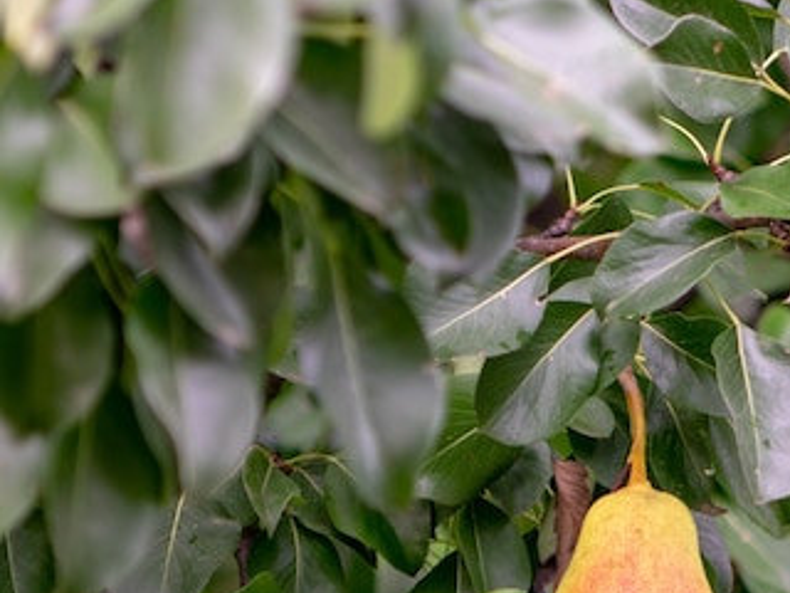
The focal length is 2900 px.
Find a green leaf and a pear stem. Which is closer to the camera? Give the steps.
Green leaf: pixel (369, 374), depth ≈ 78.4 cm
Pear stem: pixel (635, 426), depth ≈ 104.7 cm
Depths: 78.4 < 104.7
Closer: green leaf
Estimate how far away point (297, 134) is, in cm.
75.1
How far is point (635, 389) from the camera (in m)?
1.060
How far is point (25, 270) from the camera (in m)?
0.736
